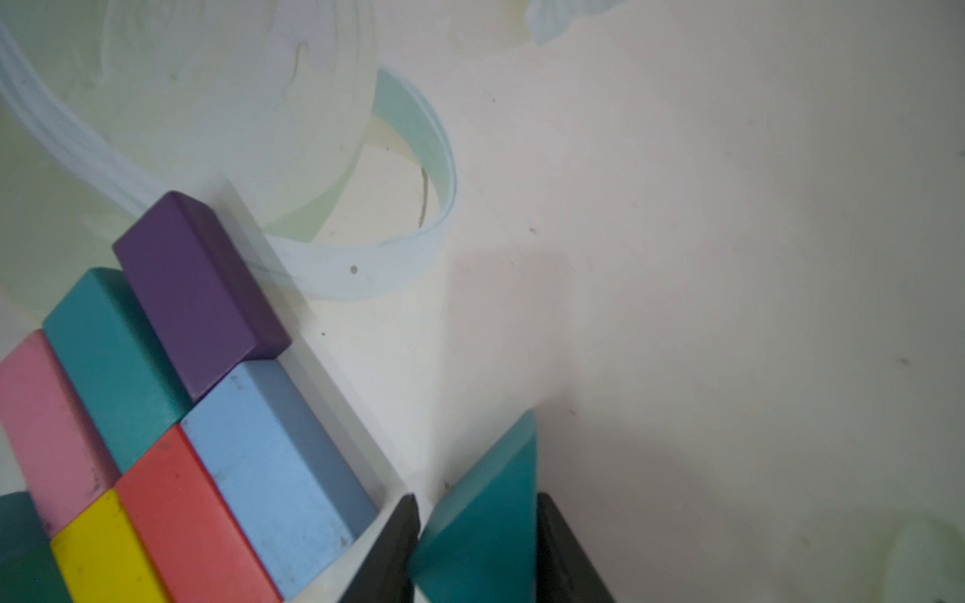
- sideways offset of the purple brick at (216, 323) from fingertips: 81 mm left
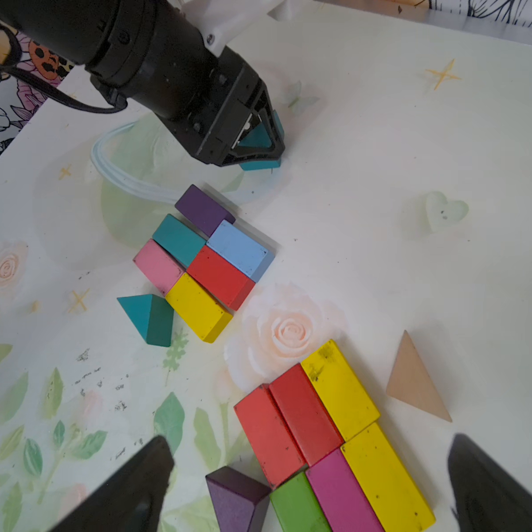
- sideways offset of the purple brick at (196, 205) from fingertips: 113 mm left
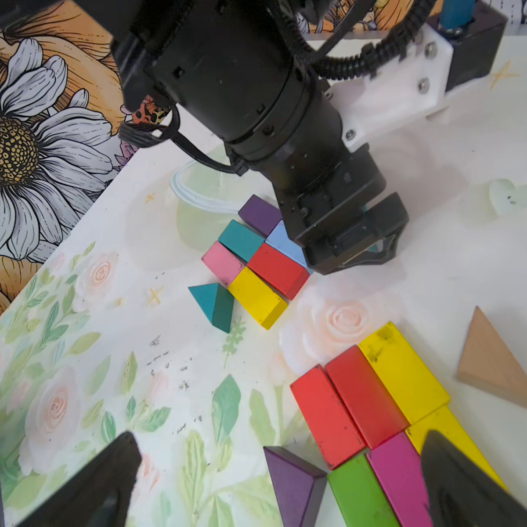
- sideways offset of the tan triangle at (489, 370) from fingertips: 120 mm right
